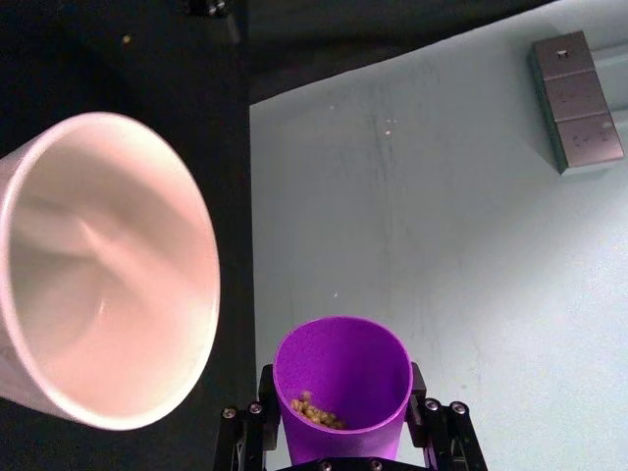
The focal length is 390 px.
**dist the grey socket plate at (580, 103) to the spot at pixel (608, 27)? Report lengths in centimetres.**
~19 cm

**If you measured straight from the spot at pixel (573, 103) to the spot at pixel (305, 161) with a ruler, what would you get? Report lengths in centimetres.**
~51 cm

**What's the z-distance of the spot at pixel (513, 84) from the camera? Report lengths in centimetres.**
~75 cm

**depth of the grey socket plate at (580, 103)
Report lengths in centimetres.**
~68 cm

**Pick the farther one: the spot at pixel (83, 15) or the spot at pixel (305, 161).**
The spot at pixel (305, 161)

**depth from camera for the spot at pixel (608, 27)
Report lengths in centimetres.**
~73 cm

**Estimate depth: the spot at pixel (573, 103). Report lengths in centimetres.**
~68 cm

